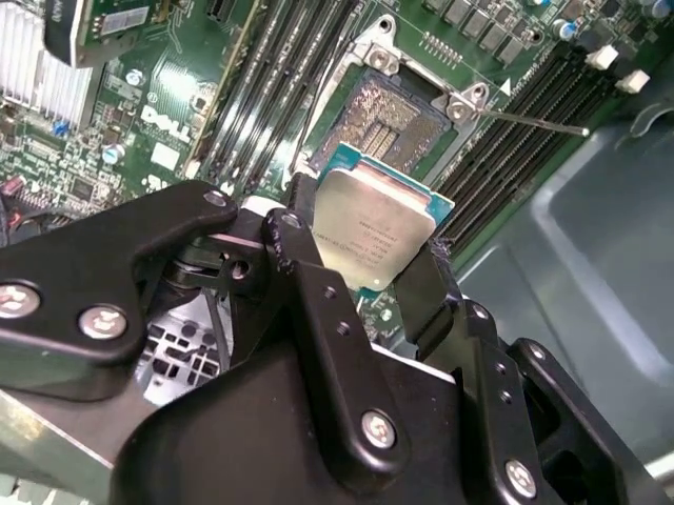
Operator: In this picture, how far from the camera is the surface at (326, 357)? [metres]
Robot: About 0.070 metres.
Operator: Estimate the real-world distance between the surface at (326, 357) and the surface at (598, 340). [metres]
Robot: About 0.141 metres.
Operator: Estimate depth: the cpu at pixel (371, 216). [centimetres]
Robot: About 14.2 centimetres.
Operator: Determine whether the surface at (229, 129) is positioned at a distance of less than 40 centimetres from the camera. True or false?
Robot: True.
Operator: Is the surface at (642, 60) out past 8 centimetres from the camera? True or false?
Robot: True.
